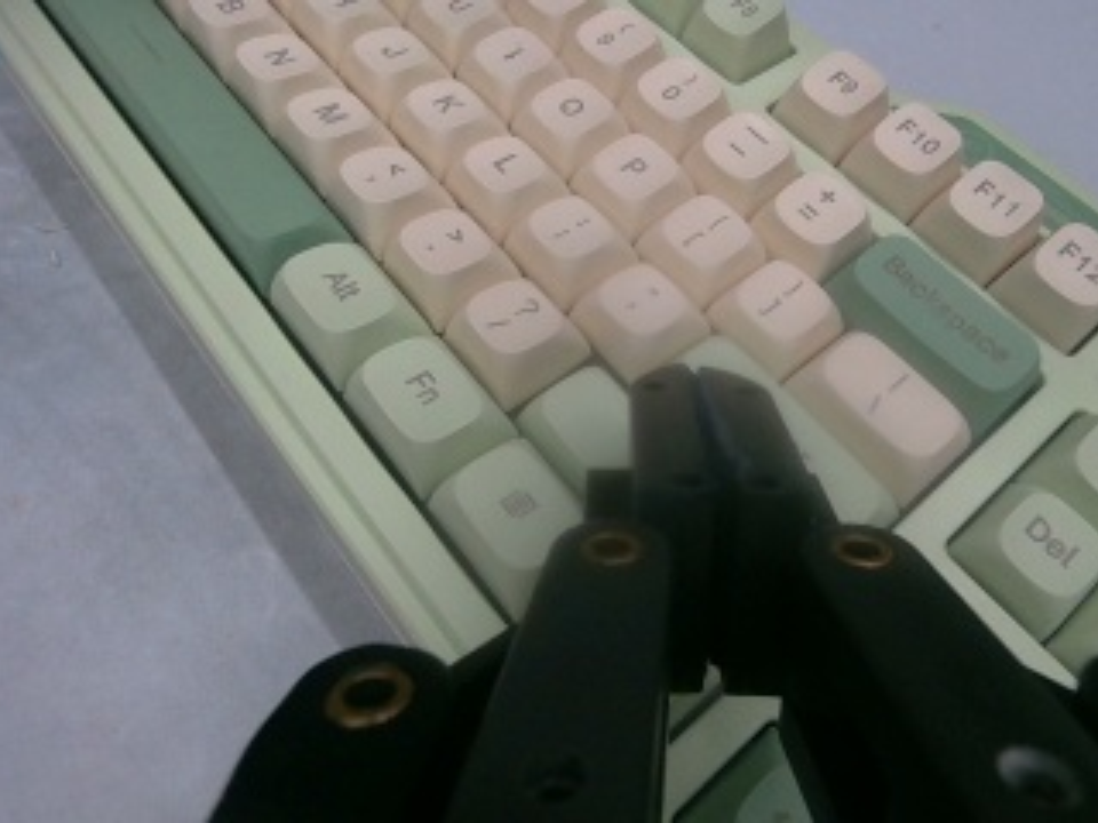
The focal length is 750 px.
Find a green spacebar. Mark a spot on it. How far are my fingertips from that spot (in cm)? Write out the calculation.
Where the fingertips would meet: pixel (688, 455), depth: about 11.2 cm
Green spacebar: pixel (255, 200), depth: about 12.6 cm
Forward = object depth - fingertip depth = 12.6 - 11.2 = 1.4 cm
Right of the fingertips: about -7.2 cm
Down from the fingertips: about -4.2 cm
Total distance = sqrt(forward^2 + right^2 + down^2) = sqrt(1.4^2 + (-7.2)^2 + (-4.2)^2) = 8.5 cm
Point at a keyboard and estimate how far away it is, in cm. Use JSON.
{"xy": [471, 204], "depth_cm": 13.4}
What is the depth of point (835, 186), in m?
0.14
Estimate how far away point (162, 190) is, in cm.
13.3
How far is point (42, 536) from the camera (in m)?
0.12
